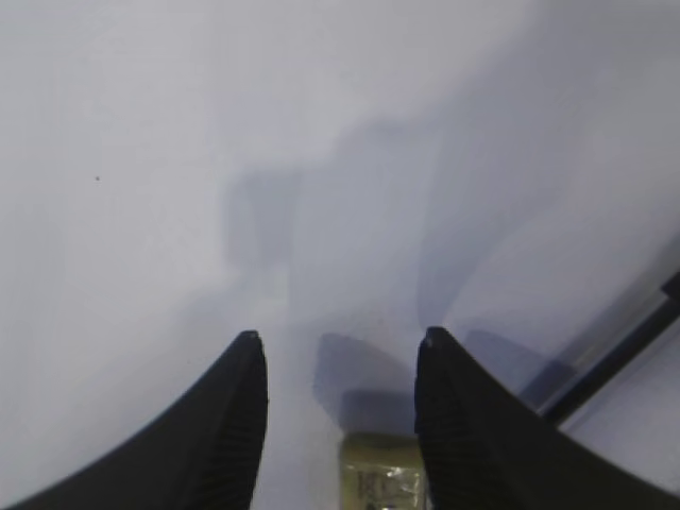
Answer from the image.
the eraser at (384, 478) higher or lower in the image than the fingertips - Lower
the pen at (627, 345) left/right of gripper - Right
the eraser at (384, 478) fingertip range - 40 mm
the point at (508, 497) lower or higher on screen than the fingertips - Lower
